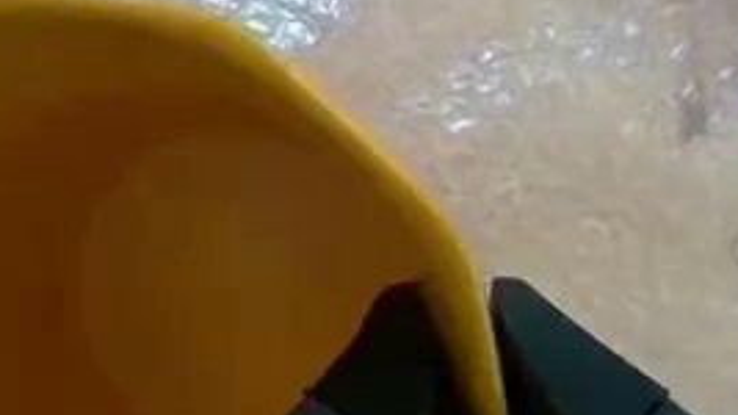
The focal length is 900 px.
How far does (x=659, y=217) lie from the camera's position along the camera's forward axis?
0.185 m

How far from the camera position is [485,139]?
190 millimetres

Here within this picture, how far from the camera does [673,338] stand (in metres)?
0.181

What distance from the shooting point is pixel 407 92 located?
193mm

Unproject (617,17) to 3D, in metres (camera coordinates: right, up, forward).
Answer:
(0.054, 0.041, 0.194)

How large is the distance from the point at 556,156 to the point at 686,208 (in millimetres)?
29

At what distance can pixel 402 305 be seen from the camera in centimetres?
10.0

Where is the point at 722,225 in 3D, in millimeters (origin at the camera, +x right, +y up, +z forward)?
(73, -4, 184)

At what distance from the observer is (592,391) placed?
2.99 inches

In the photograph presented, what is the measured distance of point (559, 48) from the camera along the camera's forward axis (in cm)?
19.3

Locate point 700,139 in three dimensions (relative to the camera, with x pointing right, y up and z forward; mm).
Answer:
(70, 14, 188)

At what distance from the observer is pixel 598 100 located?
7.50 inches

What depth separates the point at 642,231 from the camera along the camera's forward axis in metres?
0.185
